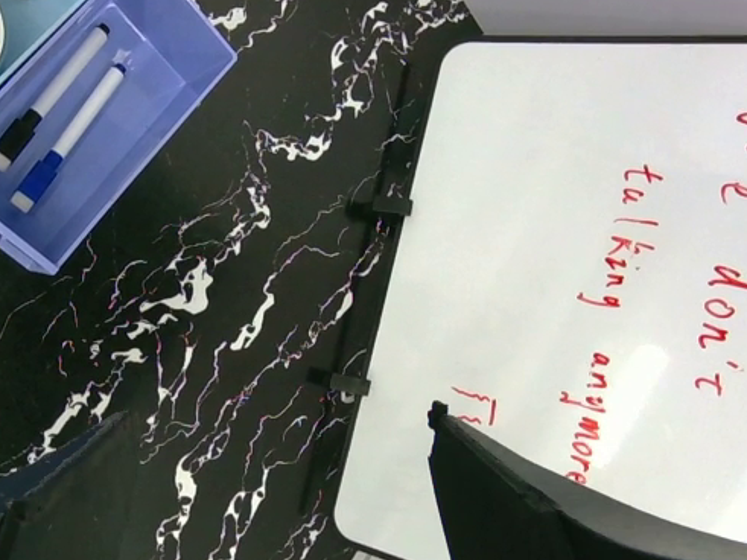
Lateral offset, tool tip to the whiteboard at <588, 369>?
21.4 cm to the right.
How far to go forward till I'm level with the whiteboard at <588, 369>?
Approximately 17.6 cm.
